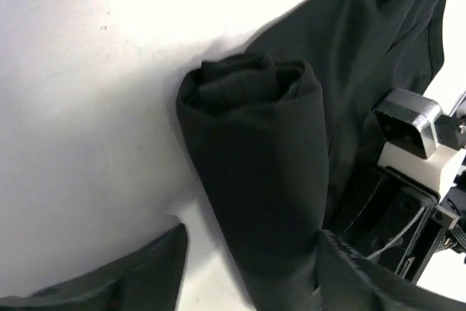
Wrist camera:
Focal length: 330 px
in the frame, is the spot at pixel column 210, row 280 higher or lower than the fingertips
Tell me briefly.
In the frame, the spot at pixel column 210, row 280 appears lower than the fingertips.
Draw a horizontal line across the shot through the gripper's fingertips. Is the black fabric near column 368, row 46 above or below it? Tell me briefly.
The black fabric near column 368, row 46 appears above the gripper's fingertips in the shot.
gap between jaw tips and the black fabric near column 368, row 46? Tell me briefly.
5.3 inches in a straight line.
